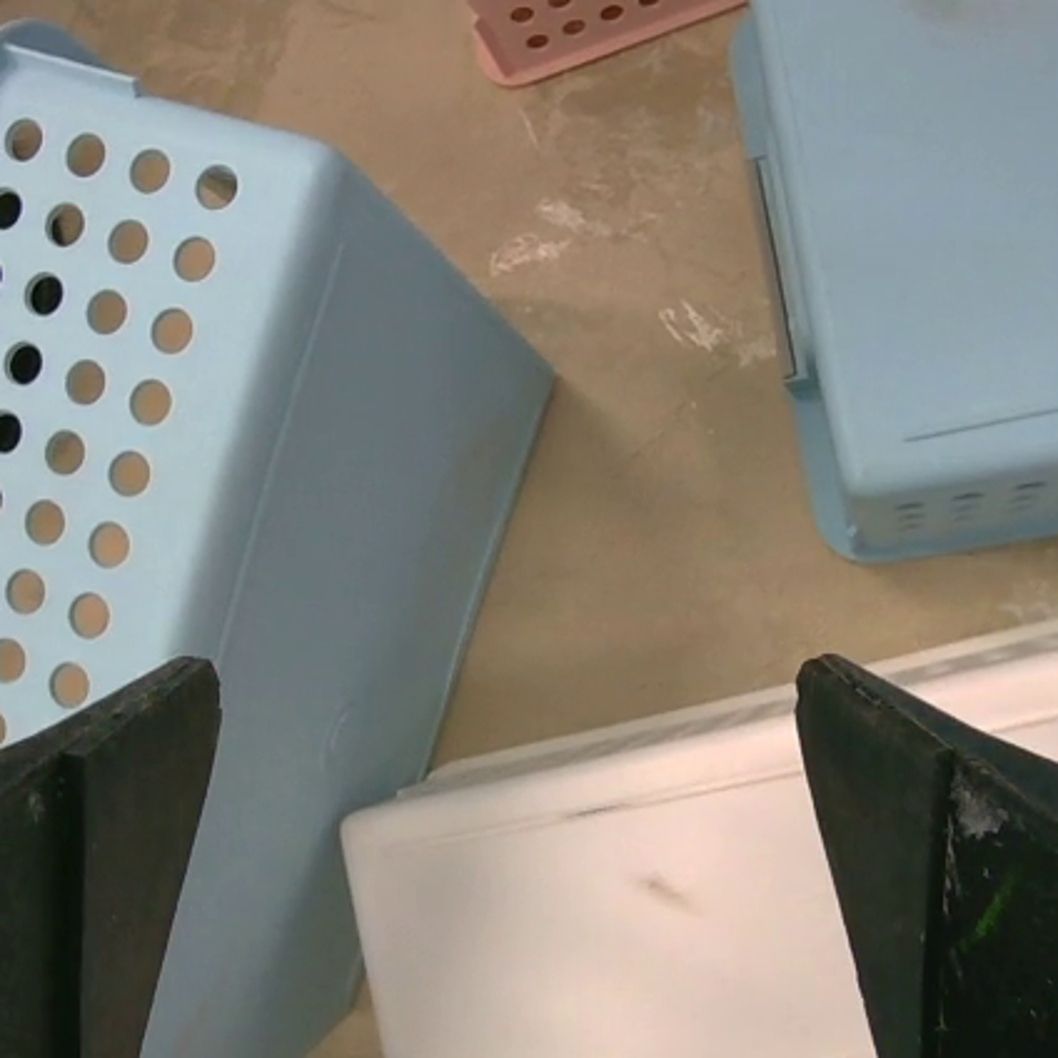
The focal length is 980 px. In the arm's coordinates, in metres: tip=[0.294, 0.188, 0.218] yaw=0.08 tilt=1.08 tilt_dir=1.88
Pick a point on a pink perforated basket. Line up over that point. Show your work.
Pink perforated basket: at (550, 16)
Going straight down, the gripper lands at: (741, 695)
Gap right in the picture ≈ -0.054 m
Gap up in the picture ≈ 0.247 m
Picture right, in the arm's axes = (cos(yaw), sin(yaw)) = (cos(0.08), sin(0.08)) = (0.997, 0.080)
Picture up, in the arm's axes = (-sin(yaw), cos(yaw)) = (-0.080, 0.997)
Move = gap right * picture right + gap up * picture up = -0.054 * (0.997, 0.080) + 0.247 * (-0.080, 0.997) = (-0.074, 0.242) m
New position = tip + move = (0.294, 0.188) + (-0.074, 0.242) = (0.220, 0.430) m
Length of the move = sqrt((-0.074)^2 + 0.242^2) = 0.253 m
Lined up before the move (within 0.02 m)? 0.253 >= 0.02, so no
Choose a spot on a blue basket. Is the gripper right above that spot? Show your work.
Blue basket: at (1026, 208)
Going straight down, the gripper lands at: (741, 695)
Gap right in the picture ≈ 0.089 m
Gap up in the picture ≈ 0.117 m
Picture right, in the arm's axes = (cos(yaw), sin(yaw)) = (cos(0.08), sin(0.08)) = (0.997, 0.080)
Picture up, in the arm's axes = (-sin(yaw), cos(yaw)) = (-0.080, 0.997)
Move = gap right * picture right + gap up * picture up = 0.089 * (0.997, 0.080) + 0.117 * (-0.080, 0.997) = (0.079, 0.124) m
New position = tip + move = (0.294, 0.188) + (0.079, 0.124) = (0.373, 0.312) m
Length of the move = sqrt(0.079^2 + 0.124^2) = 0.147 m
Lined up (within 0.02 m)? 0.147 >= 0.02, so no
